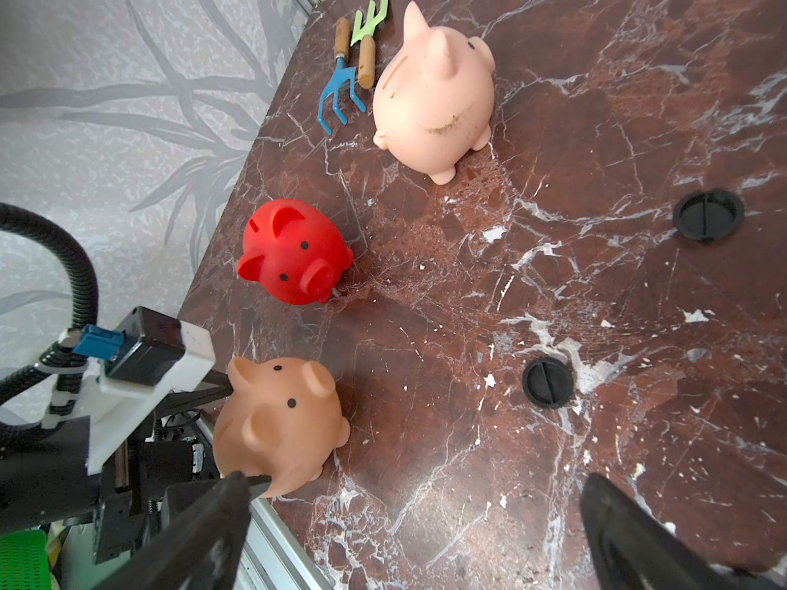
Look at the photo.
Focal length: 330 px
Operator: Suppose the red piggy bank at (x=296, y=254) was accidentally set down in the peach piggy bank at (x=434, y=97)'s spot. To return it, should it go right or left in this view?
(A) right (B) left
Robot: B
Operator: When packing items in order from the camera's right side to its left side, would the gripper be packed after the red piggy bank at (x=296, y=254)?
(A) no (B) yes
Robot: A
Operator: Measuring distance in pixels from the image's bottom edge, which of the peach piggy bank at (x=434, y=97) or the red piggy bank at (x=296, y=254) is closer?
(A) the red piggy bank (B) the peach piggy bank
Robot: A
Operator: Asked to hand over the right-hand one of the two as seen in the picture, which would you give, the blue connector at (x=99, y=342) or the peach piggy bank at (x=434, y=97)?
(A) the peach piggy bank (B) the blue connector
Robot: A
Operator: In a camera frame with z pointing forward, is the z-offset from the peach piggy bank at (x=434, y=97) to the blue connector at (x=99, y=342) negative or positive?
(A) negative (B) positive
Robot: A
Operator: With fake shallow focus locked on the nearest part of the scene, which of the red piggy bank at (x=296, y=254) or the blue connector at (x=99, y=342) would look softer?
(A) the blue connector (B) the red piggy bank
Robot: B
